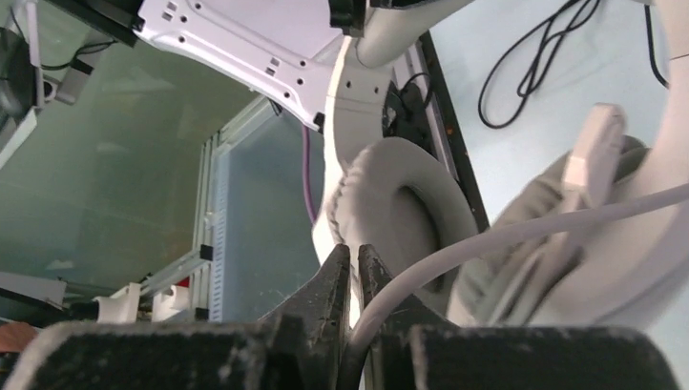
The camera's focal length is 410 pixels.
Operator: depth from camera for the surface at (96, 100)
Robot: 115.8 cm
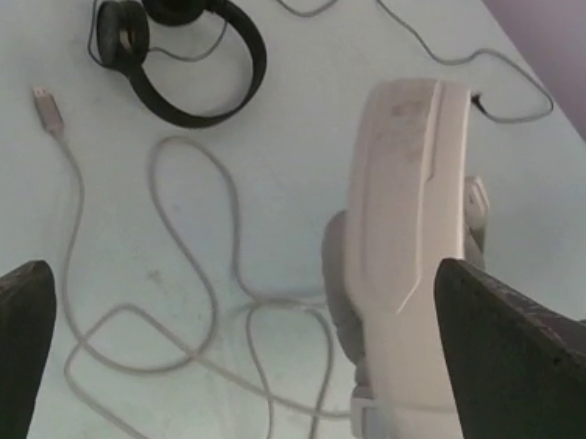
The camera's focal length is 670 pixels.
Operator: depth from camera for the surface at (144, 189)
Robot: 61.6 cm
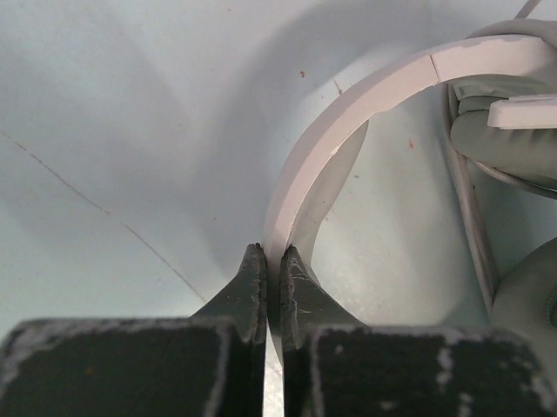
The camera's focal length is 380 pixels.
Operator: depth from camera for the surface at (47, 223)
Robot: 15.4 cm
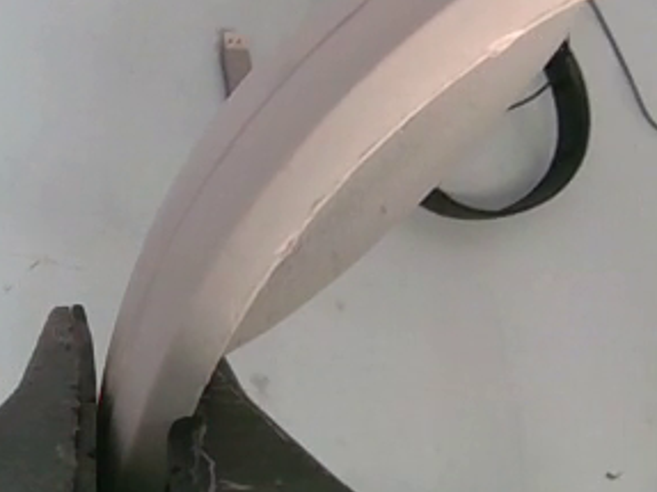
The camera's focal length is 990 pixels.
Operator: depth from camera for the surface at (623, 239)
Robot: 70.8 cm
